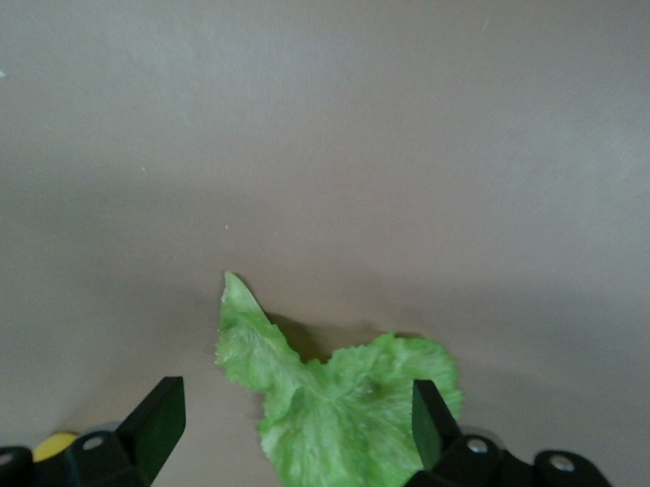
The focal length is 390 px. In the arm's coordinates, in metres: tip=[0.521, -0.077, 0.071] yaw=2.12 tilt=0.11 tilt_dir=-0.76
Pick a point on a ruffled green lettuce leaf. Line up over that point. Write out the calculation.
Ruffled green lettuce leaf: pixel (335, 425)
Where the gripper would land: (321, 326)
Gap right in the picture ≈ 0.009 m
Gap up in the picture ≈ -0.057 m
Picture right, in the arm's axes = (cos(yaw), sin(yaw)) = (cos(2.12), sin(2.12)) = (-0.522, 0.853)
Picture up, in the arm's axes = (-sin(yaw), cos(yaw)) = (-0.853, -0.522)
Move = gap right · picture right + gap up · picture up = 0.009 · (-0.522, 0.853) + (-0.057) · (-0.853, -0.522) = (0.044, 0.037) m
Target = tip + move = (0.521, -0.077) + (0.044, 0.037) = (0.565, -0.040) m
Length of the move = √(0.044² + 0.037²) = 0.057 m
Lined up before the move (within 0.02 m)? 0.057 ≥ 0.02, so no
